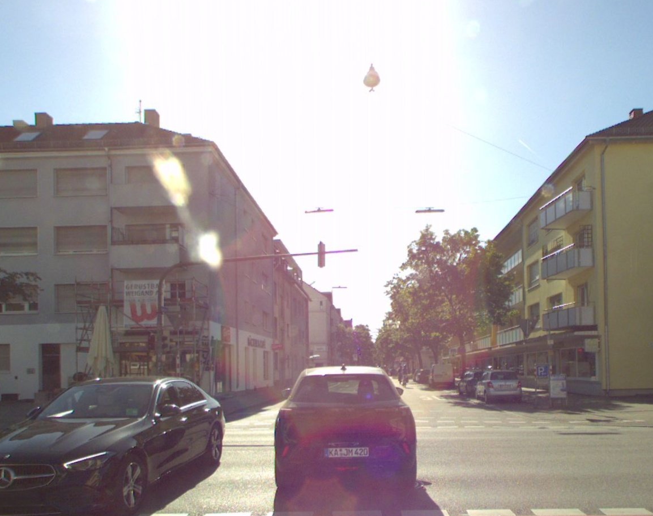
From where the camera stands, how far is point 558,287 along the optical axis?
31.1 metres

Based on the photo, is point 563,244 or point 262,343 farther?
point 262,343

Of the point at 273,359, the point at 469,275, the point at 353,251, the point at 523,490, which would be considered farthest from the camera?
the point at 273,359

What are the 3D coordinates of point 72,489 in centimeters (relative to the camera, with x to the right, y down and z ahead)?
(-263, 236, 552)

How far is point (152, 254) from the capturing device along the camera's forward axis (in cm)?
2619

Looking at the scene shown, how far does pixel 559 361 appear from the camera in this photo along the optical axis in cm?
3196

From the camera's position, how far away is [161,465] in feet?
21.4

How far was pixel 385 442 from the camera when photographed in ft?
20.2

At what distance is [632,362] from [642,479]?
68.9ft

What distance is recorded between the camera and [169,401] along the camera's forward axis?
26.1ft

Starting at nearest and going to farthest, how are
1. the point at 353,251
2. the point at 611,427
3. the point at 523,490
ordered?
the point at 523,490
the point at 611,427
the point at 353,251

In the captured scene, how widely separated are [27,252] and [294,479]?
85.4 feet

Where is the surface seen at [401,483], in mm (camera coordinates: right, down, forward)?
(900, 2668, 6230)

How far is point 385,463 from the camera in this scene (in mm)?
6184

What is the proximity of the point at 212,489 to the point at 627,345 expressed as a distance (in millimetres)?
23842

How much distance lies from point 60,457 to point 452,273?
93.4 feet

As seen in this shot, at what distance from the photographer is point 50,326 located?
27.3m

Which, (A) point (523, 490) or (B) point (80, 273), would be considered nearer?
(A) point (523, 490)

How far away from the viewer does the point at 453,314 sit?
34.9 m

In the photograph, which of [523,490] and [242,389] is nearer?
[523,490]

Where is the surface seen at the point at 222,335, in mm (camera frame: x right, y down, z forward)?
(-5284, 3981, 28377)

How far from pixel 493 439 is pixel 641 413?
909cm

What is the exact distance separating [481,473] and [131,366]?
22.4 m
